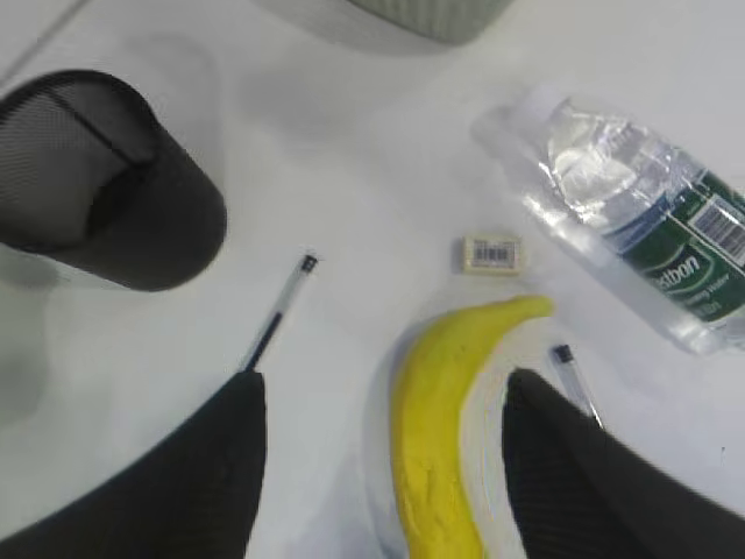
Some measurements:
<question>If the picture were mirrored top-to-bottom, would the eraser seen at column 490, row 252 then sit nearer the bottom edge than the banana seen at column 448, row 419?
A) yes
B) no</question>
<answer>A)</answer>
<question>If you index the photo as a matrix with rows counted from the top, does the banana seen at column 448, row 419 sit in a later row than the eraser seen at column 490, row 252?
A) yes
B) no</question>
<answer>A)</answer>
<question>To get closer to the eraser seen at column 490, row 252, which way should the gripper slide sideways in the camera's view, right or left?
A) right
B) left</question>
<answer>A)</answer>
